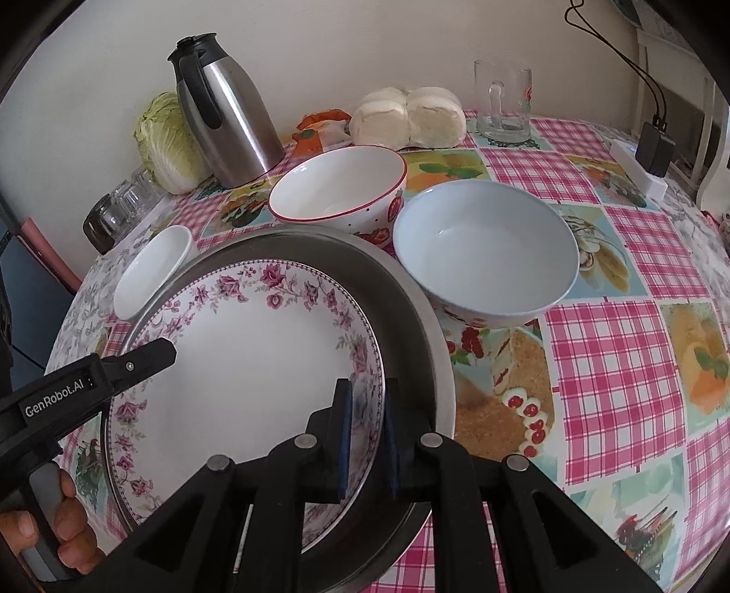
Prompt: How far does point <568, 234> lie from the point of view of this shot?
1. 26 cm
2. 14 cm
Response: 2.

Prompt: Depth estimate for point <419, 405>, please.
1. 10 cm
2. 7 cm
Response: 1.

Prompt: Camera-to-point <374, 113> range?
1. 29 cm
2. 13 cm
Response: 1.

